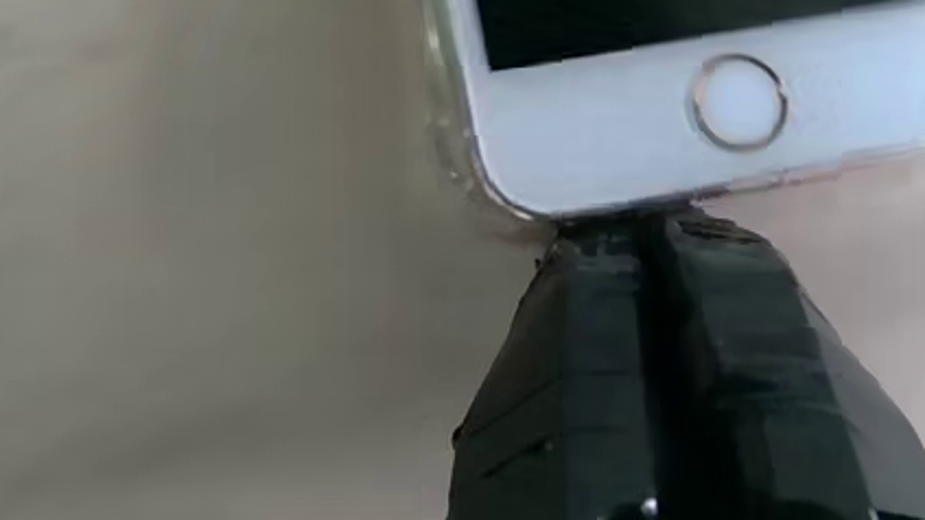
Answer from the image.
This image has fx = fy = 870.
Operator: Would the home button make it through a 3 centimetres-wide passage?
Robot: Yes
Operator: Find the distance between the home button and the camera.
Robot: The camera sees the home button at a depth of 9.7 centimetres.
